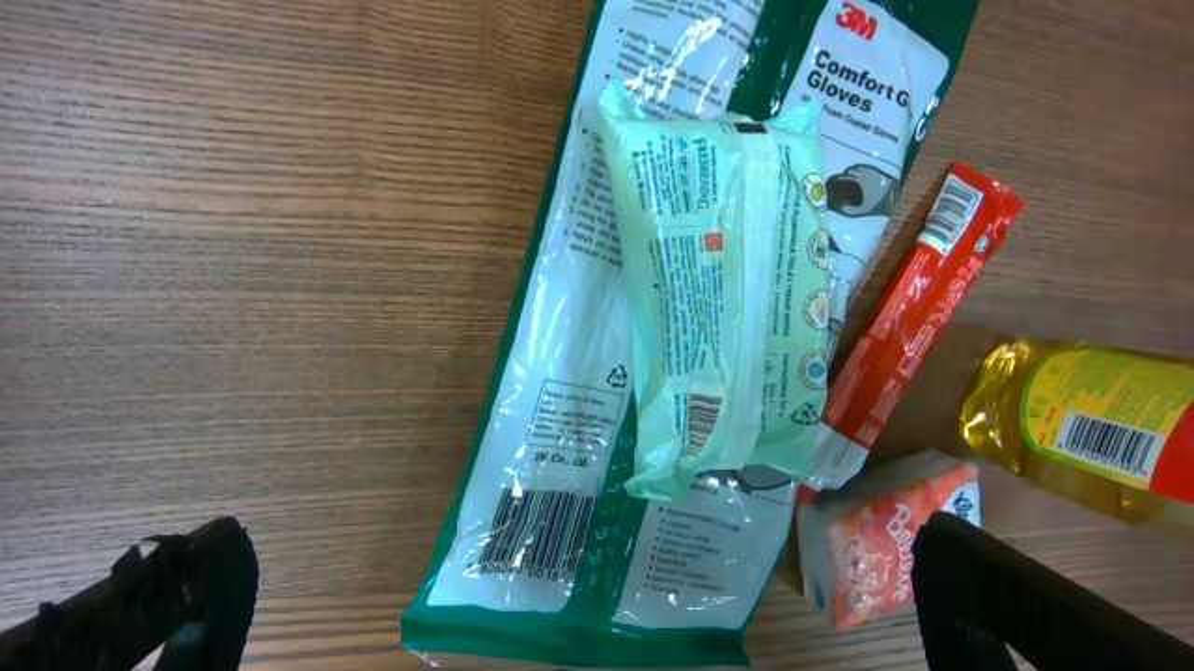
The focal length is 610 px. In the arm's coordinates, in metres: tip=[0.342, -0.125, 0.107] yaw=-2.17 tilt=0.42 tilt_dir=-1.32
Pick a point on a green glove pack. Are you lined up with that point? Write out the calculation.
Green glove pack: at (560, 465)
Where the gripper would land: (505, 395)
Gap right in the image ≈ 0.018 m
Gap up in the image ≈ -0.025 m
Image right, in the arm's axes = (cos(yaw), sin(yaw)) = (cos(-2.17), sin(-2.17)) = (-0.564, -0.826)
Image up, in the arm's axes = (-sin(yaw), cos(yaw)) = (0.826, -0.564)
Move = gap right × image right + gap up × image up = 0.018 × (-0.564, -0.826) + (-0.025) × (0.826, -0.564) = (-0.031, -0.001) m
Goal = tip + move = (0.342, -0.125) + (-0.031, -0.001) = (0.311, -0.126) m
Distance to move = √((-0.031)² + (-0.001)²) = 0.031 m
Lined up (within 0.02 m)? 0.031 ≥ 0.02, so no
